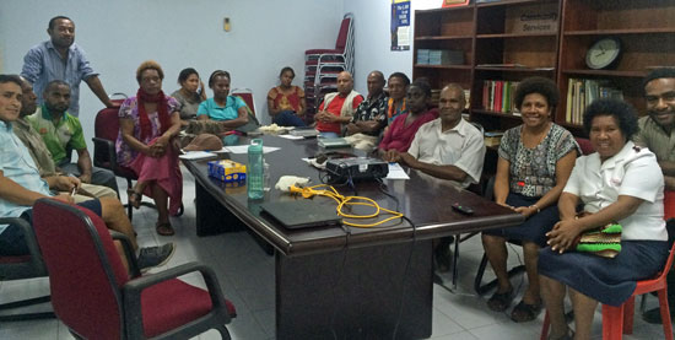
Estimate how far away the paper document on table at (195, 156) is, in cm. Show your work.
Edge pixels: (178, 156), (216, 154)
True span: about 21.1 cm
Span in the image = sqrt((216 - 178)^2 + (156 - 154)^2) = 38 px
Focal length: about 540 px
Depth = focal length * true span / span in the image = 540 * 21.1 / 38 = 299.8 cm
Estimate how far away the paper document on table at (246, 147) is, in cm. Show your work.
Edge pixels: (222, 149), (280, 149)
True span: about 35.1 cm
Span in the image = 280 - 222 = 58 px
Depth = focal length * true span / span in the image = 540 * 35.1 / 58 = 326.8 cm
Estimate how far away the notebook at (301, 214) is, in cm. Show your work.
Edge pixels: (261, 212), (336, 207)
True span: about 24.2 cm
Span in the image = sqrt((336 - 261)^2 + (212 - 207)^2) = 75 px
Depth = focal length * true span / span in the image = 540 * 24.2 / 75 = 174.2 cm
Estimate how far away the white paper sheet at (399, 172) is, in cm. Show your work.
Edge pixels: (385, 177), (410, 177)
True span: about 11.2 cm
Span in the image = 410 - 385 = 25 px
Depth = focal length * true span / span in the image = 540 * 11.2 / 25 = 241.9 cm
